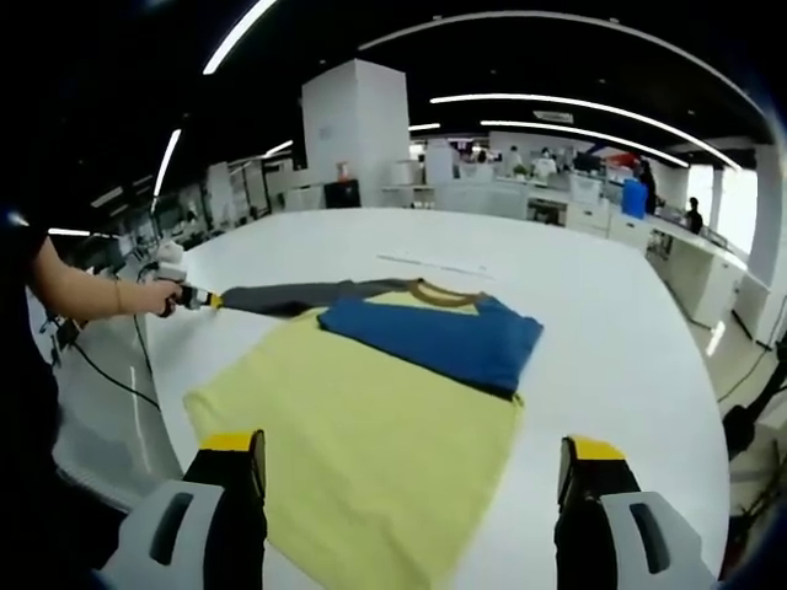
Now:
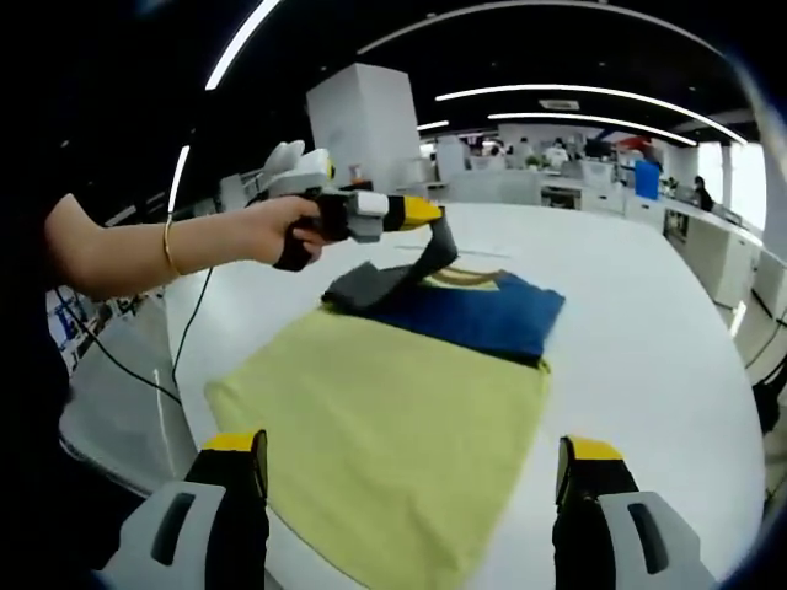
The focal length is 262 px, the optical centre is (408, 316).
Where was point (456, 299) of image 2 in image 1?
[435, 321]
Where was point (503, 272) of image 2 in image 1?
[484, 294]
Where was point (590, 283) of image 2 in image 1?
[570, 310]
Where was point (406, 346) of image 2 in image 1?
[383, 369]
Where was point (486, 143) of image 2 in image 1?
[475, 148]
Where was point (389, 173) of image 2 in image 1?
[376, 174]
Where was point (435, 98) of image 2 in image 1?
[430, 101]
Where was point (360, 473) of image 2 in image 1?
[338, 498]
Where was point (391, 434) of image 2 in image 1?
[367, 461]
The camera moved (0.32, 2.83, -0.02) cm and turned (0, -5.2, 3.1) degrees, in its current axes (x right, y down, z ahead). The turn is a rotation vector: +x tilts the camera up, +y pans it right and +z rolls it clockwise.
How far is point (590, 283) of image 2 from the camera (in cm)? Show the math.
In image 1: (570, 310)
Lens distortion: too large to triangulate
Depth by eye ≈ 34.9 cm
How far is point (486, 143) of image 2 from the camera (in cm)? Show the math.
In image 1: (475, 148)
Lens distortion: too large to triangulate
Depth by eye ≈ 404.7 cm
